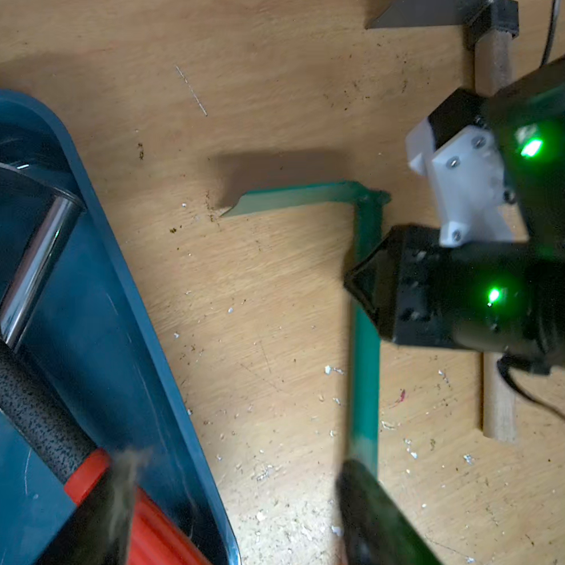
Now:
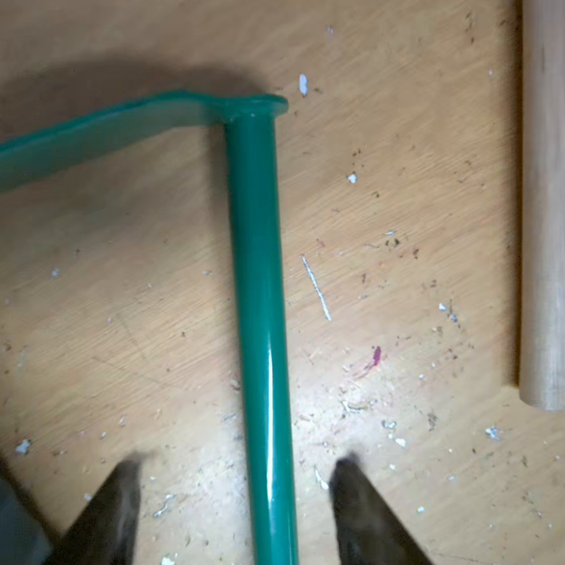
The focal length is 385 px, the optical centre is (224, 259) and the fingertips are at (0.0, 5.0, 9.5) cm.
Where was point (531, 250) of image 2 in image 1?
[488, 345]
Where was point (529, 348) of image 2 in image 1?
[487, 402]
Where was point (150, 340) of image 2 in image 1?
[275, 360]
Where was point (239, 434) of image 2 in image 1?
[319, 430]
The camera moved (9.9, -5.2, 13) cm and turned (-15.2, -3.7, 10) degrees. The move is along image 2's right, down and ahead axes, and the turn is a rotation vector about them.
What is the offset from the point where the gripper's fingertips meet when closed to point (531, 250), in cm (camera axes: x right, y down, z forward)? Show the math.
In image 1: (488, 345)
Lens distortion: small, but non-square pixels can throw off triangulation
Depth by eye: about 16.8 cm
Right of the camera = (x - centre x) * depth / focal length = (531 - 224) * 16.8 / 385 = 13.4 cm
Down from the camera = (y - centre y) * depth / focal length = (250 - 259) * 16.8 / 385 = -0.4 cm
Offset = (right, down, depth) - fingertips = (13.4, -0.4, 16.8) - (0.0, 5.0, 9.5) = (13.4, -5.4, 7.3) cm
Between the fingers? no
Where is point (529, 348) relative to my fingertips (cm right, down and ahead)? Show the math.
In image 1: (487, 402)
Lens distortion: small, but non-square pixels can throw off triangulation
Depth by eye: about 17.4 cm
Right of the camera: about 13.8 cm
Down from the camera: about 3.8 cm
Offset = (right, down, depth) - fingertips = (13.8, 3.8, 17.4) - (0.0, 5.0, 9.5) = (13.8, -1.2, 7.9) cm
Between the fingers? no
